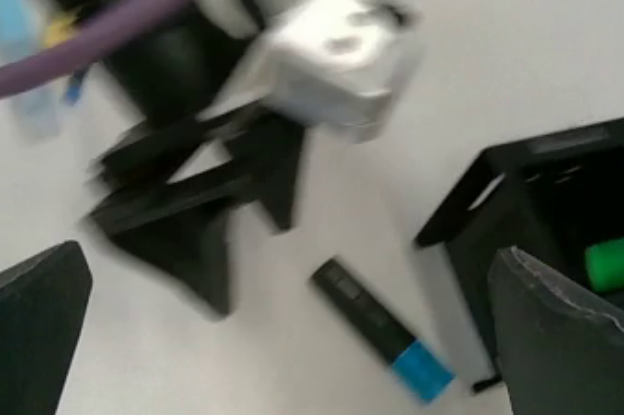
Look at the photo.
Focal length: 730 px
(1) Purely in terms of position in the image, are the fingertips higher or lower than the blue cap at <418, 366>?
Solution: higher
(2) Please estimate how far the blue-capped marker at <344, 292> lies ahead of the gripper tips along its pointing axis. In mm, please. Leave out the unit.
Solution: 148
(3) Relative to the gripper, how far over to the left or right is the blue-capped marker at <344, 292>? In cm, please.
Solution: right by 2.1
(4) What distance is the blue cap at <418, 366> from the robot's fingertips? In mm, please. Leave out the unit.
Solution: 301
